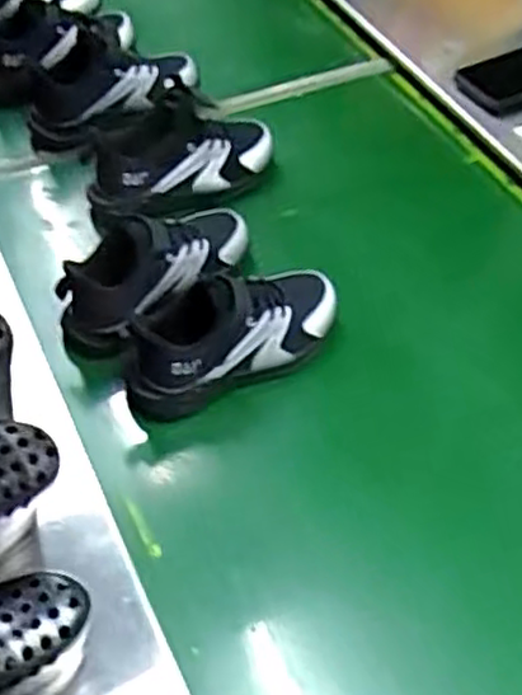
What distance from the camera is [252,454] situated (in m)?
0.81

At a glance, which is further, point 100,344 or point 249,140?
point 249,140

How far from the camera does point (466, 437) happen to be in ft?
2.64

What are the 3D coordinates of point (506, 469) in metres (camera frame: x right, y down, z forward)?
(0.221, 0.113, 0.798)

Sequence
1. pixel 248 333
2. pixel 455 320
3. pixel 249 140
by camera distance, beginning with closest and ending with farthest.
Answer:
pixel 248 333 → pixel 455 320 → pixel 249 140

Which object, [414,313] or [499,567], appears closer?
[499,567]

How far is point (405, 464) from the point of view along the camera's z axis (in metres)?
0.80

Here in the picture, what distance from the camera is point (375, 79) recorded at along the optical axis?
1100 millimetres

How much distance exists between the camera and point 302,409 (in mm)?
811

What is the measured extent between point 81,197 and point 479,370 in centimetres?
45.9

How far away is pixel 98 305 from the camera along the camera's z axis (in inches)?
30.64

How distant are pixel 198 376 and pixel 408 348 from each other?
0.695ft

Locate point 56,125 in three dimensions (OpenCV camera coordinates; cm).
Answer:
(-24.4, -26.3, 100.3)

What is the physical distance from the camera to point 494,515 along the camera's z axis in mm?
789

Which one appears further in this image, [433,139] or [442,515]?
[433,139]

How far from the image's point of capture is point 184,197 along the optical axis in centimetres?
94.3

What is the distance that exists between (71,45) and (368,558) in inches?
26.87

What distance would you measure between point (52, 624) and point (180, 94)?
1.881 feet

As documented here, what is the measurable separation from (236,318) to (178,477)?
0.17 metres

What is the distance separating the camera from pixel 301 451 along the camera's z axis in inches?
31.76

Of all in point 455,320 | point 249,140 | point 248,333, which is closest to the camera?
point 248,333

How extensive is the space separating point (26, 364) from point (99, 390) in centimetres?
14.6

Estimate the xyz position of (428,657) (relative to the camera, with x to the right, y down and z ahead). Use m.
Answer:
(0.141, 0.265, 0.730)
